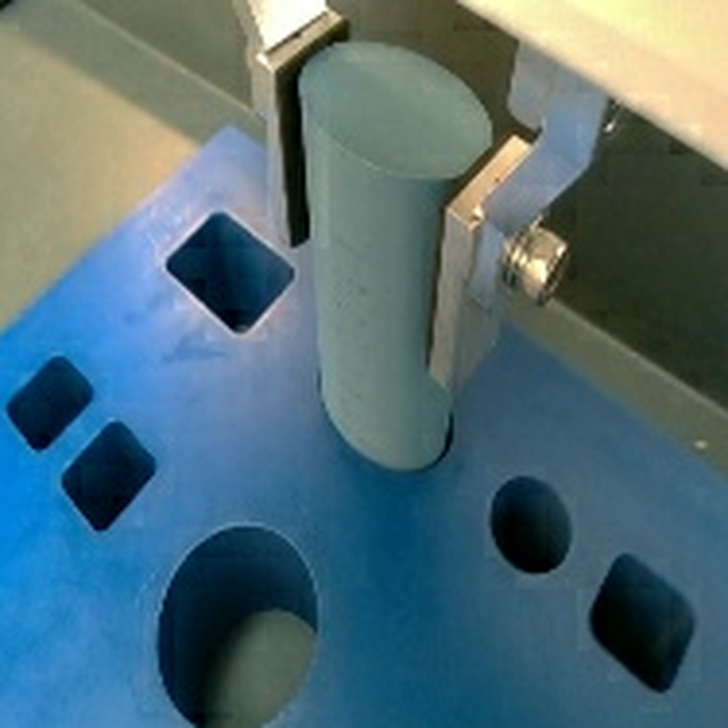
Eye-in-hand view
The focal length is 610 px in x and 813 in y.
> How far off is the spot at [540, 509] from the spot at [118, 261]? Give it in inches. A rough figure will do. Answer in JSON.
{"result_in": 6}
> Determine whether the spot at [365, 412] is positioned farther from the camera than the spot at [482, 439]. Answer in JSON.
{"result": false}
> Range to the spot at [652, 671]? Give it in inches. A rough figure will do. Answer in JSON.
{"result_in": 7}
> From where this photo was taken, how far away is the spot at [98, 617]? Give it in inches. A rough figure will do. Answer in JSON.
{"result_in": 6}
> Distance of the spot at [118, 261] from the lens? Give it in inches. A rough figure will do. Answer in JSON.
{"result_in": 9}
